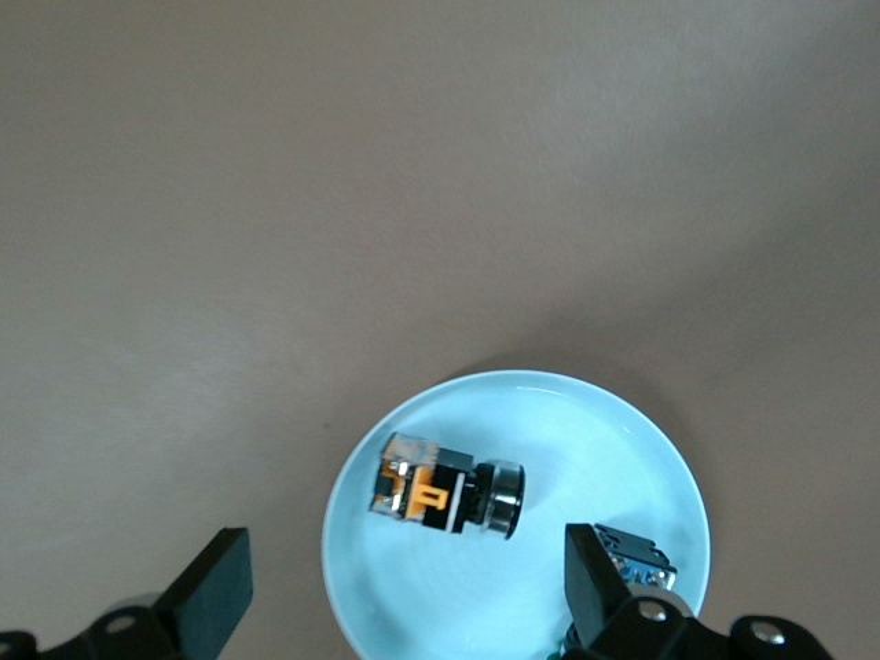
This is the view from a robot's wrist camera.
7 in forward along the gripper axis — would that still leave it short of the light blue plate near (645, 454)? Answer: no
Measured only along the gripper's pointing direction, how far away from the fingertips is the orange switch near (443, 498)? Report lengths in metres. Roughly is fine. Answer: 0.07 m along the approach axis.
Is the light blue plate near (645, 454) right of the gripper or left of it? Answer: My answer: right.
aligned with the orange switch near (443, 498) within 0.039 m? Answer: yes
